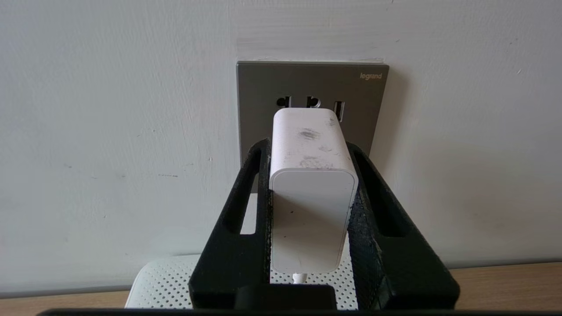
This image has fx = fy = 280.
Query: If a hook dragged the white router horizontally until it lined up with the picture's centre, would it move left or right? Return JSON.
Result: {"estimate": "right"}
Query: If the white router swapped spots with whatever lies at the centre of the frame, would the white router head right or left? Return JSON.
Result: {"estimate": "right"}
Query: With one ping from a sonar on the camera, would it pick up the echo off the white adapter before the one off the white router? Return JSON.
Result: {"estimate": "yes"}
Query: Suppose one were moved onto the camera's line of sight to the other, both keeping their distances. Which of the white router or the white adapter would do the blocking? Return JSON.
Result: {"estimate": "the white adapter"}
